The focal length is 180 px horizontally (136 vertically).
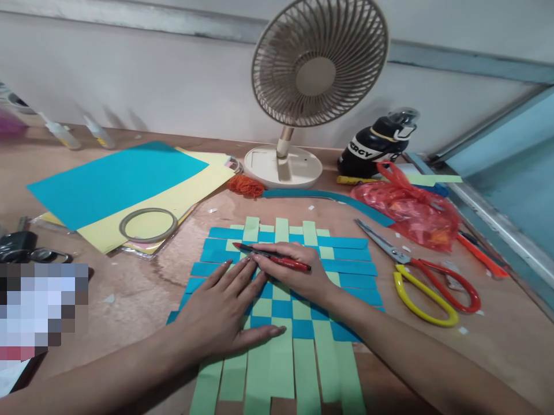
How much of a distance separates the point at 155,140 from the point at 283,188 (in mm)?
409

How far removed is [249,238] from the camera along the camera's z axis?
0.33m

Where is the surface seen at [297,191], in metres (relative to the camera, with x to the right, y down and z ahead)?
(0.044, -0.048, 0.417)

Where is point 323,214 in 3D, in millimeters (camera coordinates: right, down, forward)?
(97, 18, 399)

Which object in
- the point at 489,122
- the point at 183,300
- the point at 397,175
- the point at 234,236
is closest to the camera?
the point at 183,300

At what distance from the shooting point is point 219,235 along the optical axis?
321 millimetres

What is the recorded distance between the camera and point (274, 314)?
0.26 m

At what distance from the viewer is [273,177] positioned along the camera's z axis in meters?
0.40

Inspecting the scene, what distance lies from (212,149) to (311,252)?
441 millimetres

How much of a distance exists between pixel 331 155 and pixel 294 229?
34.1 cm

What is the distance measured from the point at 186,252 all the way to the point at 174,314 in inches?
4.26

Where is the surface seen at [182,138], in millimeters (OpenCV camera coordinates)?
(-274, -263, 493)

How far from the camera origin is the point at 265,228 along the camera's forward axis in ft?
1.14

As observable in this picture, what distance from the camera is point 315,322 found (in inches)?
10.37

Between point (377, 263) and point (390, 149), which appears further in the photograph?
point (390, 149)

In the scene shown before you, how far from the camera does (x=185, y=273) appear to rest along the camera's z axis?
269 mm

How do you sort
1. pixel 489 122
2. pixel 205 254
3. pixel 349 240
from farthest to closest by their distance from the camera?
pixel 489 122, pixel 349 240, pixel 205 254

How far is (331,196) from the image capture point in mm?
436

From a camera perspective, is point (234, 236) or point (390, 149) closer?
point (234, 236)

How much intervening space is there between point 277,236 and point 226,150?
348 mm

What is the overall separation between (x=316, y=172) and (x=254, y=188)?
15.4cm

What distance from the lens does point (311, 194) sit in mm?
428

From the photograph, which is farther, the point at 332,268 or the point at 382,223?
the point at 382,223
